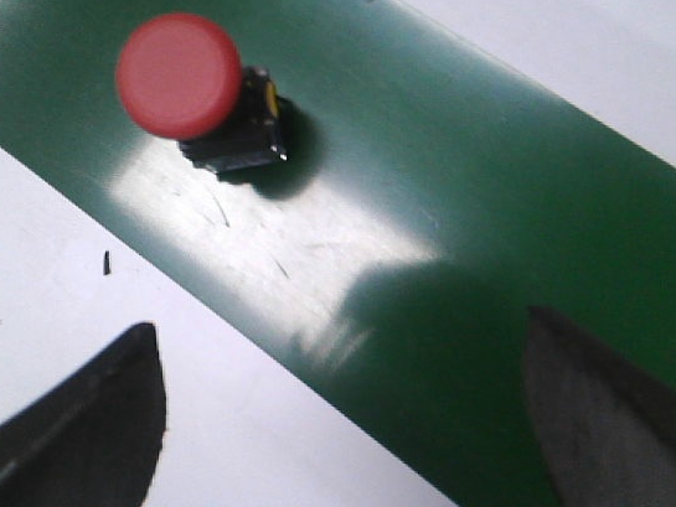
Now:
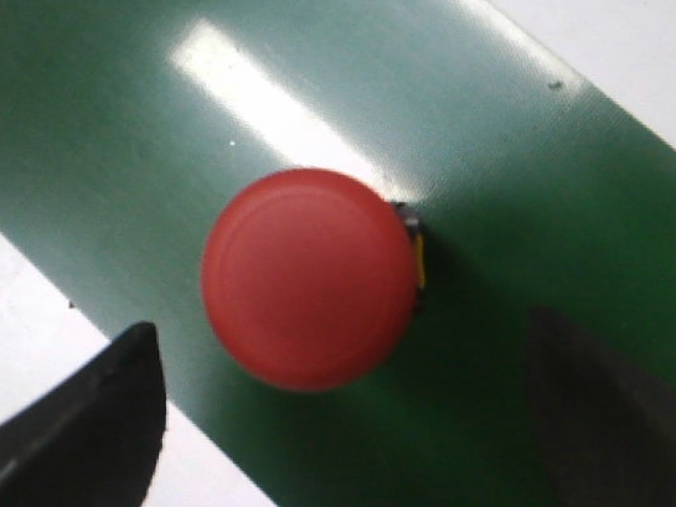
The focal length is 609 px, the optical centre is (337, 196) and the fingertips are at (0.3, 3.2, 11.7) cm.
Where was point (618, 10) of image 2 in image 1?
[500, 2]
